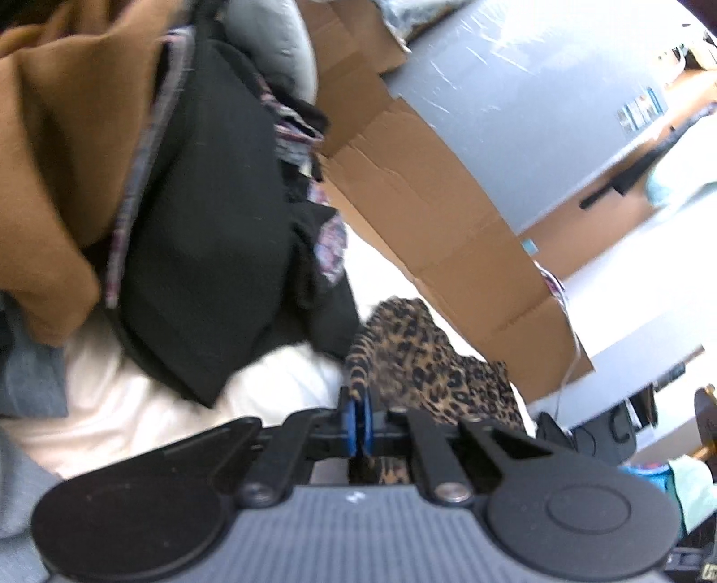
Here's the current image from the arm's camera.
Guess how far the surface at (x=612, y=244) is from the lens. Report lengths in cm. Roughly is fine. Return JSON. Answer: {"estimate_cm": 61}
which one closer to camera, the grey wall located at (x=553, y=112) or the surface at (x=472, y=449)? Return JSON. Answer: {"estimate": "surface at (x=472, y=449)"}
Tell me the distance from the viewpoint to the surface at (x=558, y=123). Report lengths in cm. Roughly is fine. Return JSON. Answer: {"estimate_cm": 52}
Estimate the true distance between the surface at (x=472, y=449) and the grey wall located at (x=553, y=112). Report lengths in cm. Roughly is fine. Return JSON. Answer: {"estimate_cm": 73}
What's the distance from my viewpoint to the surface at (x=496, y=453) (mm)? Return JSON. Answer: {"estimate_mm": 70}
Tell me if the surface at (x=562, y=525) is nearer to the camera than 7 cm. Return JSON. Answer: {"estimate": true}
